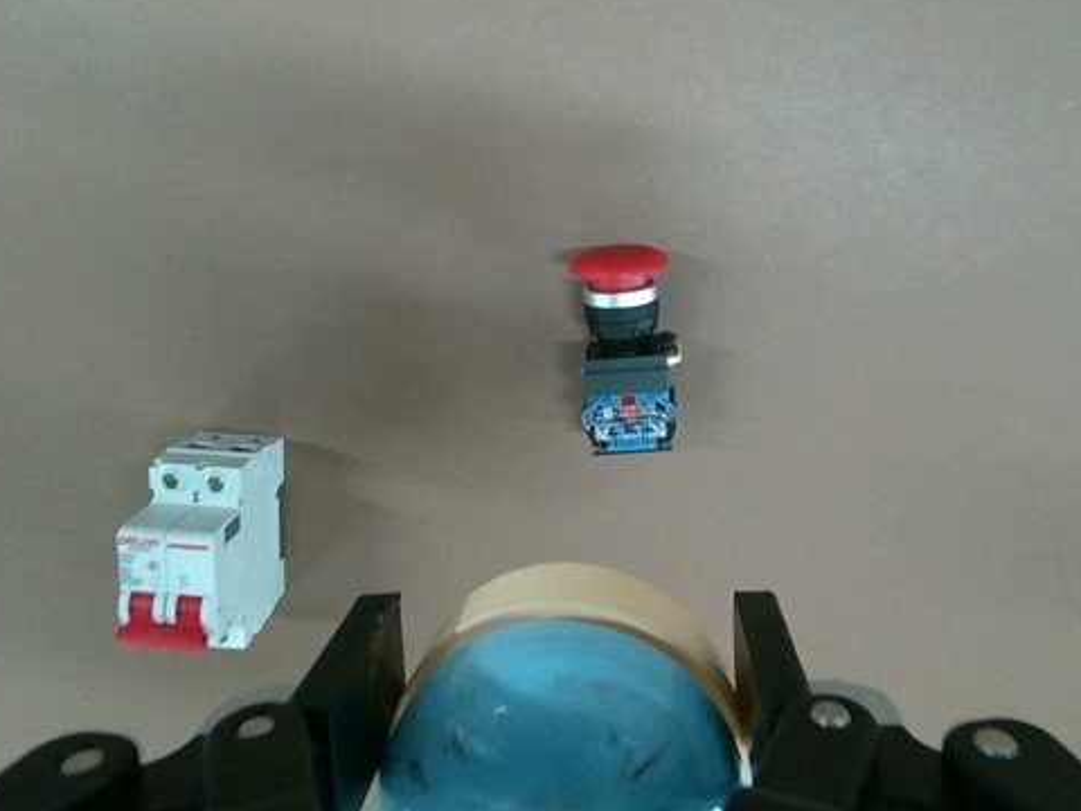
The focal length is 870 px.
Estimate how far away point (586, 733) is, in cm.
12.2
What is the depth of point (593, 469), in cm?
37.1
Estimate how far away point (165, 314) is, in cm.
36.1
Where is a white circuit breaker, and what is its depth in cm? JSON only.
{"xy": [199, 555], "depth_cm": 31.3}
